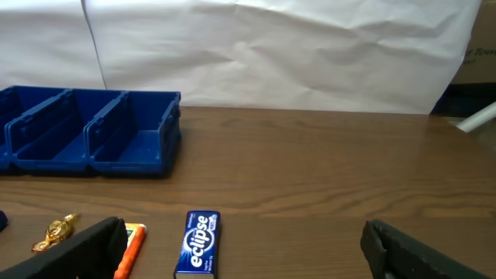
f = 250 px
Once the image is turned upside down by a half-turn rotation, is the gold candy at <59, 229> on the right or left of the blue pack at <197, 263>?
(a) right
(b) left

(a)

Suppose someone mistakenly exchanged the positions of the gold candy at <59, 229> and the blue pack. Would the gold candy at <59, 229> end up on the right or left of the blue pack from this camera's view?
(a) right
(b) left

(a)

